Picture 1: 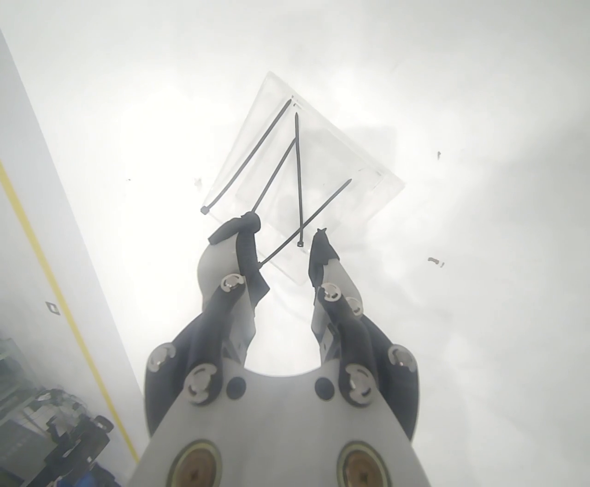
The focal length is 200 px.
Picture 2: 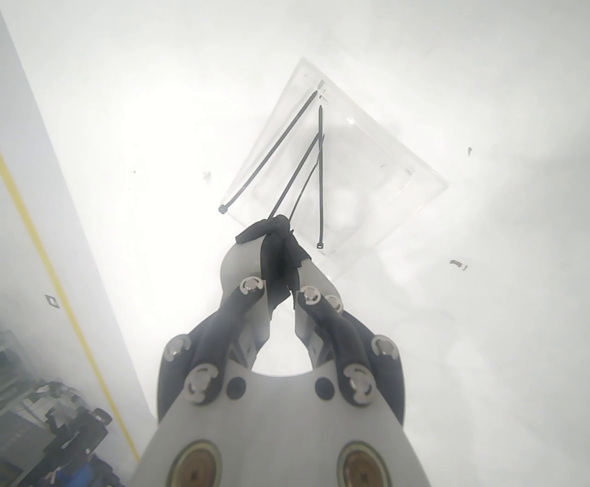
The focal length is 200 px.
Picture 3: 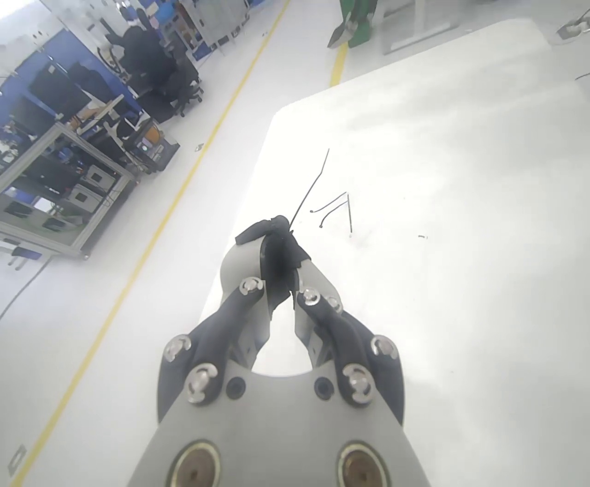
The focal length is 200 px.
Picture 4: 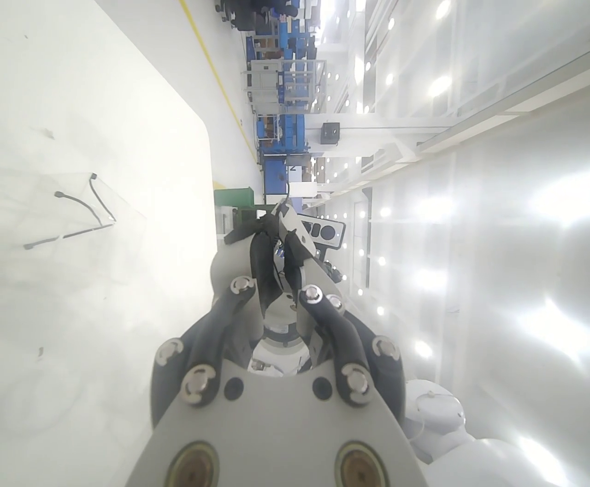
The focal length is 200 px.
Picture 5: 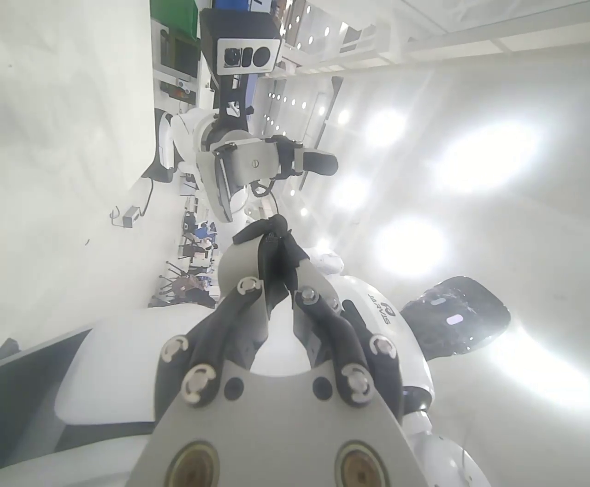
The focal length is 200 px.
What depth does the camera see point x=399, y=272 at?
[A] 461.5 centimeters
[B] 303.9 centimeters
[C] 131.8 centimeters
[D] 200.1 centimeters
A
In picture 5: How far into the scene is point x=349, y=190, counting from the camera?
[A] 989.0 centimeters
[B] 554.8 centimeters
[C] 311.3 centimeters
B
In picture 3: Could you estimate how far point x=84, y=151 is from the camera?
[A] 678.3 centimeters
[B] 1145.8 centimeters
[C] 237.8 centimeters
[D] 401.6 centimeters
C
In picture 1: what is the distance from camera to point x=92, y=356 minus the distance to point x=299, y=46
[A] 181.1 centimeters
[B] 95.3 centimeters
A
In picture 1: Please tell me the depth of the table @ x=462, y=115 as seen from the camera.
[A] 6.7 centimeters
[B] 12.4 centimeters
B
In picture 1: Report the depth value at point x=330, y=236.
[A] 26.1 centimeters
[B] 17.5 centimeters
B
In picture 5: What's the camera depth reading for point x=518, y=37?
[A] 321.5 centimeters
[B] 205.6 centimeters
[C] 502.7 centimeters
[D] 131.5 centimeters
A
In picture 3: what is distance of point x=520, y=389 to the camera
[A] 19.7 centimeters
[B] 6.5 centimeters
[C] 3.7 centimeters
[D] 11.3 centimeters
A
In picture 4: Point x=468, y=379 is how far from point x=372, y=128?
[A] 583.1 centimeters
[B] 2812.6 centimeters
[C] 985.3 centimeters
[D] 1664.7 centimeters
A
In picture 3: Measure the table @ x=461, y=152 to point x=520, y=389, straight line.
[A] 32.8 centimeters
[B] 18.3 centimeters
A
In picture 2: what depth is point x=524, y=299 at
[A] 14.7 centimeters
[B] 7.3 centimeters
A
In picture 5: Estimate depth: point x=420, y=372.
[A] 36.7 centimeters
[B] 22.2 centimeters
A
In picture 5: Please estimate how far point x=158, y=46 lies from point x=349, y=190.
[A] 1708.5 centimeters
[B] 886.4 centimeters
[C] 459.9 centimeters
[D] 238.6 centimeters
C
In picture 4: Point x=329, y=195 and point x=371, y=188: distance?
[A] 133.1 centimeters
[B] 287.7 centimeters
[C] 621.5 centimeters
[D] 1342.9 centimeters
A
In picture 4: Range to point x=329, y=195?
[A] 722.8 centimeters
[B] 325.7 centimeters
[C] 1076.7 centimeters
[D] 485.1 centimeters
A
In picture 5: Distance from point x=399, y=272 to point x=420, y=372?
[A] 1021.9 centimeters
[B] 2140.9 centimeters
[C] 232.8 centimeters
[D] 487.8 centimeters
D
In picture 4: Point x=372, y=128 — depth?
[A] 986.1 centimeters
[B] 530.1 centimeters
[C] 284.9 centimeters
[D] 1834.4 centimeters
B
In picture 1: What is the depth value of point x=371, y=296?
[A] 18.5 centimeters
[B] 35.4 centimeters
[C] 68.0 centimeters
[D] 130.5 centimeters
A
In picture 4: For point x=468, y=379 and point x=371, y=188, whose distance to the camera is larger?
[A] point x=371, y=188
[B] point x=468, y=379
A
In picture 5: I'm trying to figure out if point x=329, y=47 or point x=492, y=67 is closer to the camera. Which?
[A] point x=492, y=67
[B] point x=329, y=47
A
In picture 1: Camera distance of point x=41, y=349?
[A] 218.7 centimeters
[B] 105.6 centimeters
A
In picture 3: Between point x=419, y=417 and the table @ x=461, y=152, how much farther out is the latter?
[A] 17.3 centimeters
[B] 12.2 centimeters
B
